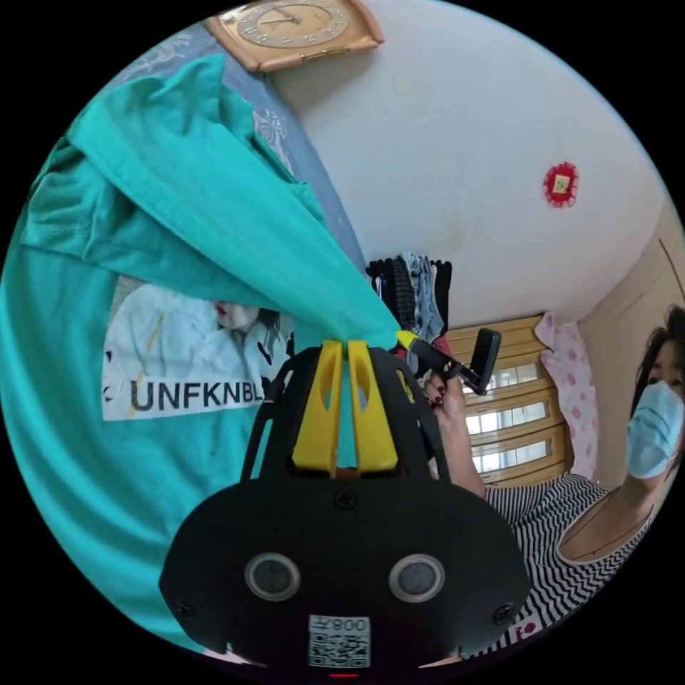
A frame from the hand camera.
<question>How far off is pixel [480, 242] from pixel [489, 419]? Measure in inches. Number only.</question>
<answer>67.9</answer>
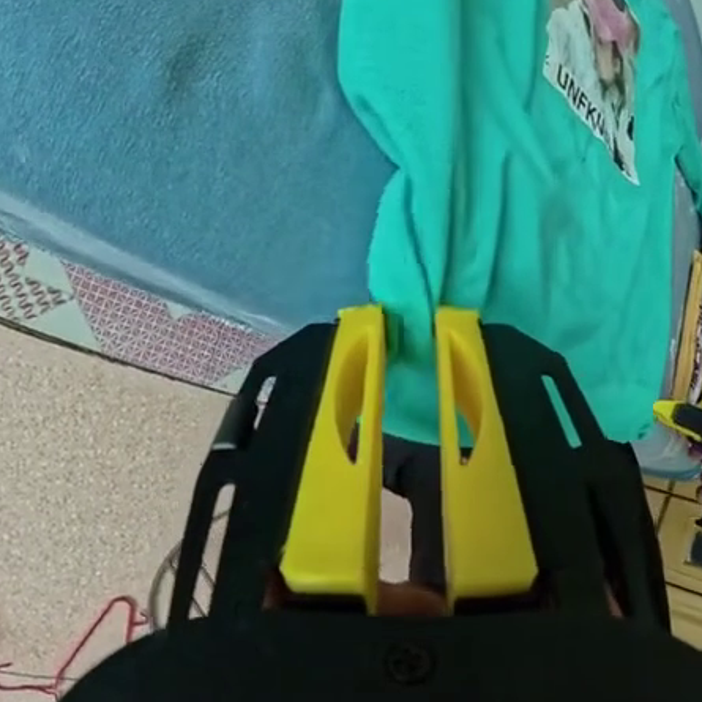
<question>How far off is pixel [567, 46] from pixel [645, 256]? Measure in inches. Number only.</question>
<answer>9.2</answer>
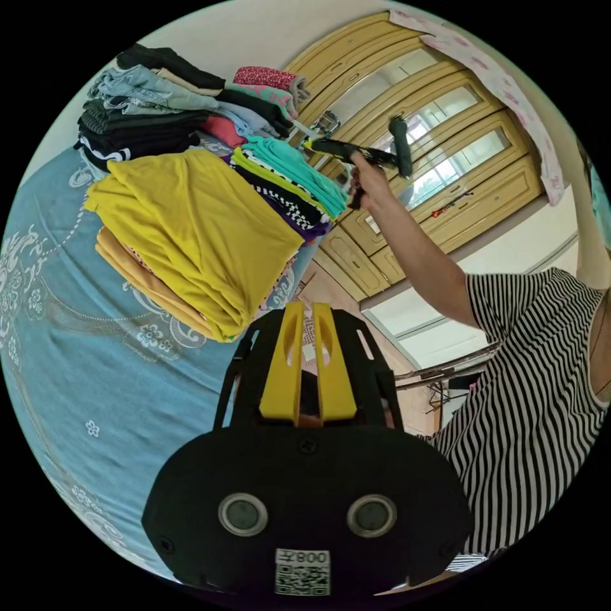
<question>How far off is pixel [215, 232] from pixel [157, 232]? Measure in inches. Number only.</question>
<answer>3.4</answer>
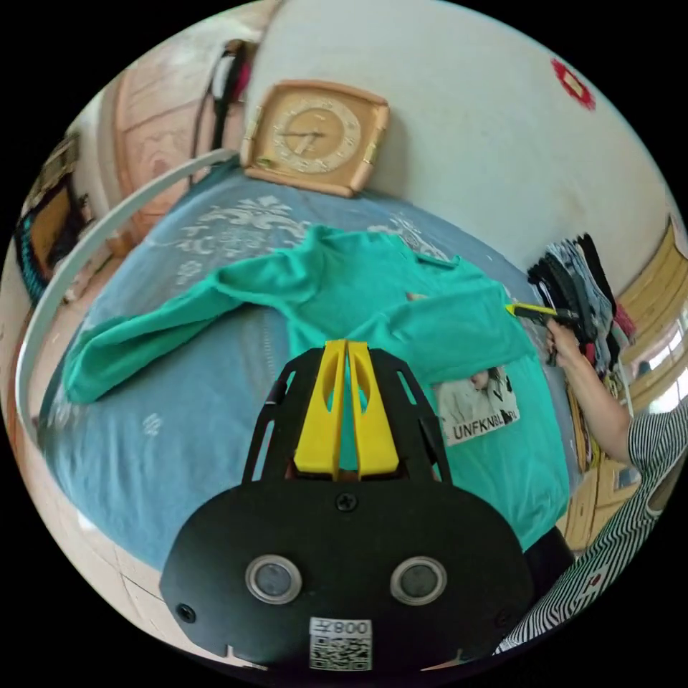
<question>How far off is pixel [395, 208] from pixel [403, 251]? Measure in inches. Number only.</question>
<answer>13.1</answer>
